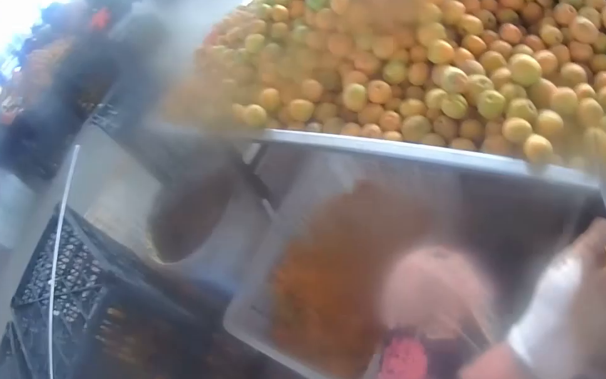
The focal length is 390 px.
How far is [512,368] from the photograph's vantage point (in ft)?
0.715

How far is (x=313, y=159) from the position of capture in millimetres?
1017

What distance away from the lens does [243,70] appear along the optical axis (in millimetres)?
868

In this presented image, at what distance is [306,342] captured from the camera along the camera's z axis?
2.611ft

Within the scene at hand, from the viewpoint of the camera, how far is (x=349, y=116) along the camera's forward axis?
709 mm

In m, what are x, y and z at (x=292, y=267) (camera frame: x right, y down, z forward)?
(-0.028, 0.177, 0.877)

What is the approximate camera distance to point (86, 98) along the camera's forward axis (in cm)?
281.4

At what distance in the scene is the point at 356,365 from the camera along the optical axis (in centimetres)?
76.4

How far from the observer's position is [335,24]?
79.2cm

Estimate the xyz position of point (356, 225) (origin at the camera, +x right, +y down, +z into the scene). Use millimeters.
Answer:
(127, 84, 902)

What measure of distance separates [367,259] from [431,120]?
1.245ft

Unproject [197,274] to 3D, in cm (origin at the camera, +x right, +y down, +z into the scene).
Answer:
(-26.1, 19.6, 89.2)

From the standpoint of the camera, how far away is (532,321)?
0.717 ft
